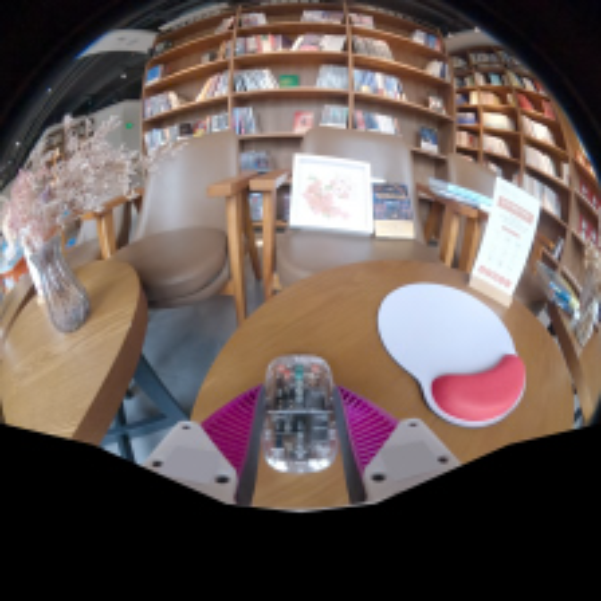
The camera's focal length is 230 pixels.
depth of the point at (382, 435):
9.0 cm.
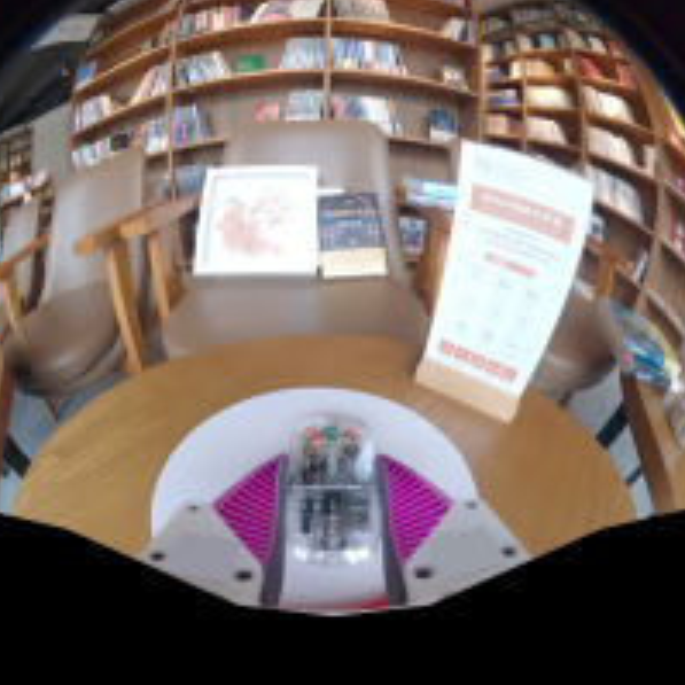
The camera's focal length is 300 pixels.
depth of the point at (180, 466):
19.3 cm.
